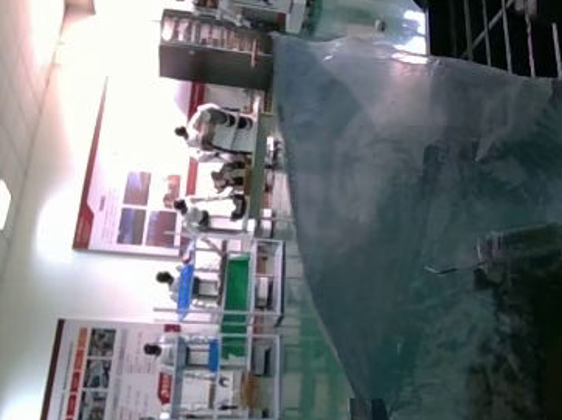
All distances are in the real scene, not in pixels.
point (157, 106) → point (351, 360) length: 849 centimeters.
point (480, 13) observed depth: 64 centimeters.
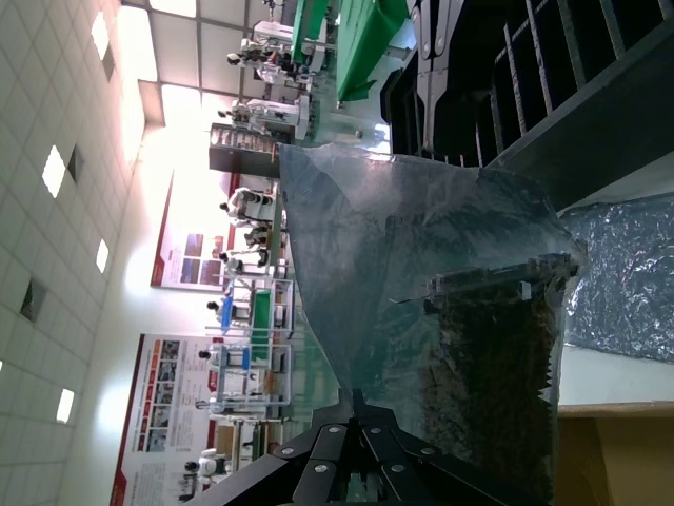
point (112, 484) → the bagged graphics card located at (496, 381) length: 768 centimeters.
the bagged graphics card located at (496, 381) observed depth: 21 centimeters.
